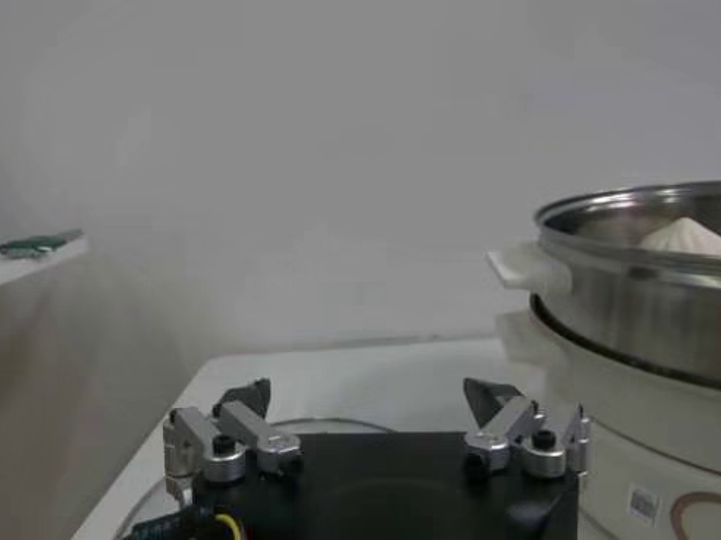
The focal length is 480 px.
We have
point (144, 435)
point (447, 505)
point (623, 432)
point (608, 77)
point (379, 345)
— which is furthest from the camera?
point (144, 435)

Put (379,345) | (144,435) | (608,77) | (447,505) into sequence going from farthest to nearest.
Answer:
(144,435)
(379,345)
(608,77)
(447,505)

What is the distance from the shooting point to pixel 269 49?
0.616 meters

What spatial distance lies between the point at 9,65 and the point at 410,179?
56.6cm

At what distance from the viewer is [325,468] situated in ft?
0.538

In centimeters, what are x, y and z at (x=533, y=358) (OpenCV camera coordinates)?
(12.6, 6.5, 35.5)

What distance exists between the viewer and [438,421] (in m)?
0.512

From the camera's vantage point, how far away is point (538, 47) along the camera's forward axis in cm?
60.4

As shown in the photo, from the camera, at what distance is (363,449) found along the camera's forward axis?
0.574 feet

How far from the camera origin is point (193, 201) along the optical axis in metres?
0.674

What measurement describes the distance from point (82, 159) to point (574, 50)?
668mm

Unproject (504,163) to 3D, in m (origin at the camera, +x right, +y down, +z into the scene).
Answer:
(0.189, -0.140, 0.644)

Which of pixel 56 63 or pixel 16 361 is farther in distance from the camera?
pixel 16 361

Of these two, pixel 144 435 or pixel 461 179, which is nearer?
pixel 461 179

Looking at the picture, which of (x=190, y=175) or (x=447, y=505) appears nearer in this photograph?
(x=447, y=505)

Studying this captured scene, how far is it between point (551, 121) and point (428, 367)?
1.163 feet

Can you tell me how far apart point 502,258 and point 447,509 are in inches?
10.22

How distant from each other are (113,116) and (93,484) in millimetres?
616

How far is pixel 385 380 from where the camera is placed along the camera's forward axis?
1.983 feet

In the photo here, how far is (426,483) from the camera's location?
0.502ft

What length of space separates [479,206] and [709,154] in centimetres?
29.7

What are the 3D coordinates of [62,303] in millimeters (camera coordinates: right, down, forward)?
(-459, 51, 722)

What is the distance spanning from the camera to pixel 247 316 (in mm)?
717
